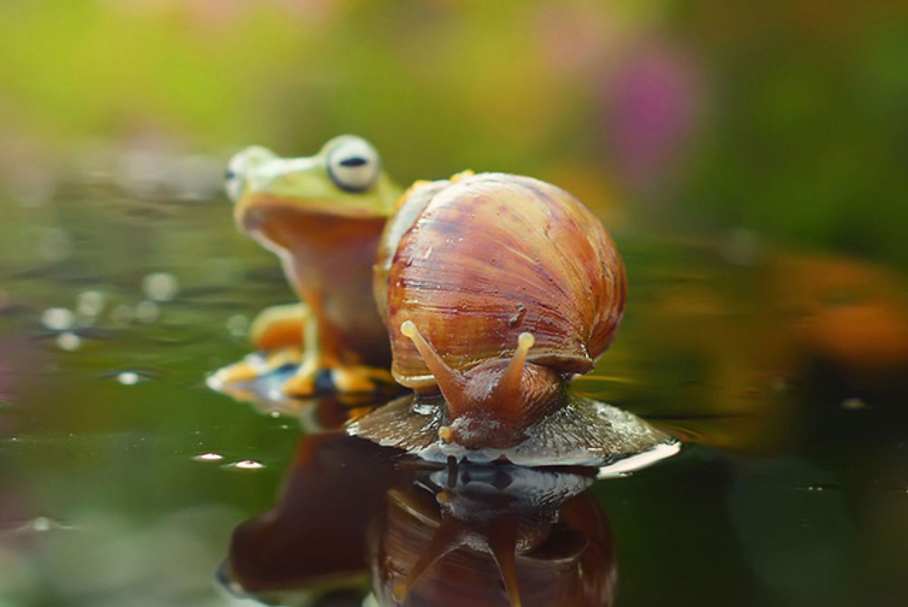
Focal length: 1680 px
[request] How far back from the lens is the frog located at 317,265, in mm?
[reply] Approx. 302 mm.
